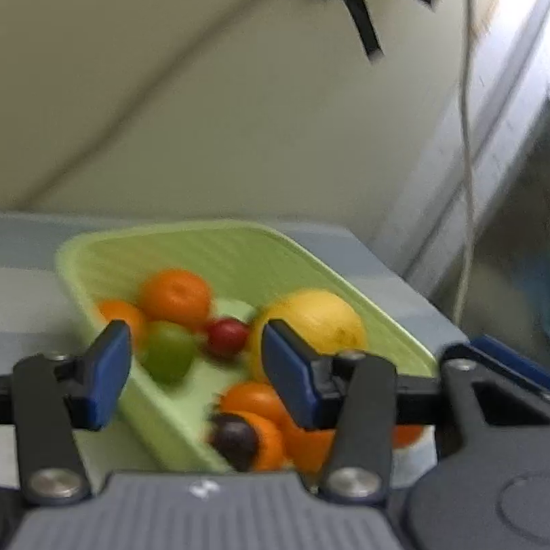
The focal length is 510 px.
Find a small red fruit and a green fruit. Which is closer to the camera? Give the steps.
Small red fruit: at (226, 336), depth ≈ 28.1 cm
Green fruit: at (169, 352), depth ≈ 24.7 cm
Comparison: 24.7 < 28.1
Answer: green fruit
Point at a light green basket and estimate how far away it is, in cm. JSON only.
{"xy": [165, 234], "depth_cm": 30.1}
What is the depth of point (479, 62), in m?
0.51
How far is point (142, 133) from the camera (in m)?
0.39
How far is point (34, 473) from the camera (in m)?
0.06
